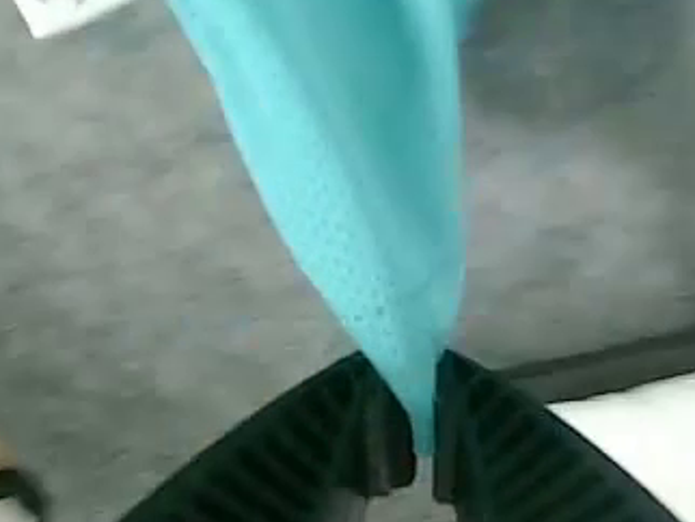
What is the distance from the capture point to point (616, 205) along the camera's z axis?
0.730 ft

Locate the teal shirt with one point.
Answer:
(314, 18)

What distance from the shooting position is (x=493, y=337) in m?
0.242

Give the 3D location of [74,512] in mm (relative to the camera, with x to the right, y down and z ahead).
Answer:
(-71, 67, 277)

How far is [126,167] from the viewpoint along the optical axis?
231mm

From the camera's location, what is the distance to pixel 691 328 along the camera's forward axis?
0.772 feet

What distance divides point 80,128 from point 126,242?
29 mm

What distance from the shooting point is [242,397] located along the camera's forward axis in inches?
10.11

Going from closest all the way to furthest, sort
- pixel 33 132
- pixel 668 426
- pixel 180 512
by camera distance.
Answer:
pixel 180 512
pixel 668 426
pixel 33 132

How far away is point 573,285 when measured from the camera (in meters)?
0.233

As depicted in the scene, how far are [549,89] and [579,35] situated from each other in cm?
1.4

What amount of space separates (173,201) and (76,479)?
0.283ft

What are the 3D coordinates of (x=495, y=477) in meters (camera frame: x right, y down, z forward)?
(0.016, 0.024, 0.108)

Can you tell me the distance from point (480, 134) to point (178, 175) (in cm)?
7.0

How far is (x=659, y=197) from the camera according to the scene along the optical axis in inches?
8.67

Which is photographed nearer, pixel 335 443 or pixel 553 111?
pixel 335 443

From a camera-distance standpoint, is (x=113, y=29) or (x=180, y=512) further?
(x=113, y=29)

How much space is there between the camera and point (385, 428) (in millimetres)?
125
